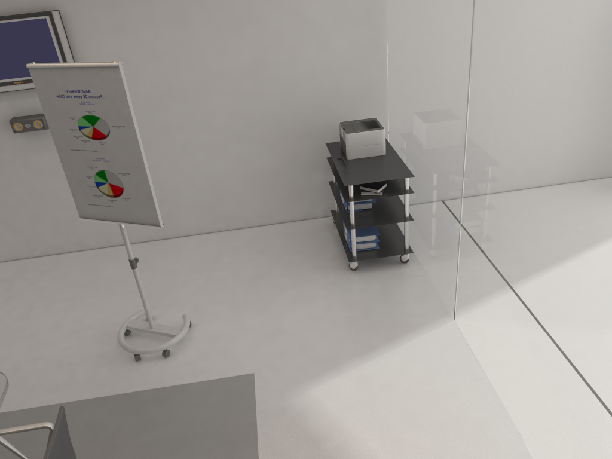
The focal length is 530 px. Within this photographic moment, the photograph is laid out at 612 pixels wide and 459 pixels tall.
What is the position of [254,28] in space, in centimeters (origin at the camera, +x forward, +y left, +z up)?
(456, 45, 173)

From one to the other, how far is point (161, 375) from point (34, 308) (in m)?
1.61

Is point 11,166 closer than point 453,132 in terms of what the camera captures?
No

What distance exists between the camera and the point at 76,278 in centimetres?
496

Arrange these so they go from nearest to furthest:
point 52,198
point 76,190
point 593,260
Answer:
point 593,260 < point 76,190 < point 52,198

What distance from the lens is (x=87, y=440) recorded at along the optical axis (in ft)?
10.9

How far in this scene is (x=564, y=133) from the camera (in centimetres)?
219

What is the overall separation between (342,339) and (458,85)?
193 centimetres

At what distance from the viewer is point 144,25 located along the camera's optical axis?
4449mm

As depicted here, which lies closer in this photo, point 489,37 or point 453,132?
point 489,37

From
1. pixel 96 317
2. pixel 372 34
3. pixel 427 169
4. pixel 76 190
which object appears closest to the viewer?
pixel 76 190

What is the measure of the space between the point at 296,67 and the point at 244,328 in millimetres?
2350

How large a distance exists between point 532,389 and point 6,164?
15.4 ft

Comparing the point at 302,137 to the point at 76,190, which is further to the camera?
the point at 302,137

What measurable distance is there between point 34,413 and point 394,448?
7.78 feet

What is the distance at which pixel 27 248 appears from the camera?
5.31 metres

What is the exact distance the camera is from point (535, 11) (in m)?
2.28

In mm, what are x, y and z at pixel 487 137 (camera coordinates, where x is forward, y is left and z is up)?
(2929, -1006, 510)

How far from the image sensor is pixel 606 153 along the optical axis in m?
1.94

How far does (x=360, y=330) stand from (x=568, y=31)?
8.25ft

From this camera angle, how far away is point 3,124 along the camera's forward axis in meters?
4.69

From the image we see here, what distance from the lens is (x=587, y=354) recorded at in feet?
7.37

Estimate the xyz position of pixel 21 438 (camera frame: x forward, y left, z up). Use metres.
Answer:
(3.36, 1.81, -1.33)
